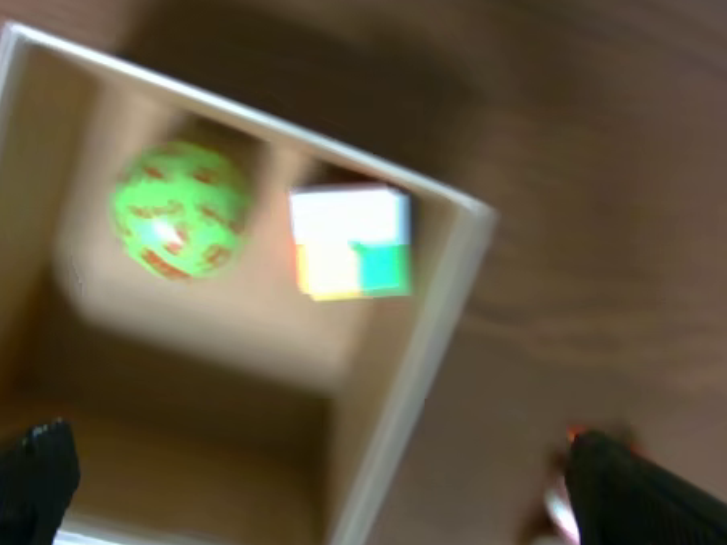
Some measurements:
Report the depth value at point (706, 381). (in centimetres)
approximately 37.5cm
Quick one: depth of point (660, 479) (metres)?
approximately 0.077m
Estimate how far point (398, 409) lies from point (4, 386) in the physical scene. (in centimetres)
approximately 21.0cm
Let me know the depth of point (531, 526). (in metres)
approximately 0.369m
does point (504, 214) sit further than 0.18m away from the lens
yes
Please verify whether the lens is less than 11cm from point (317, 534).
no
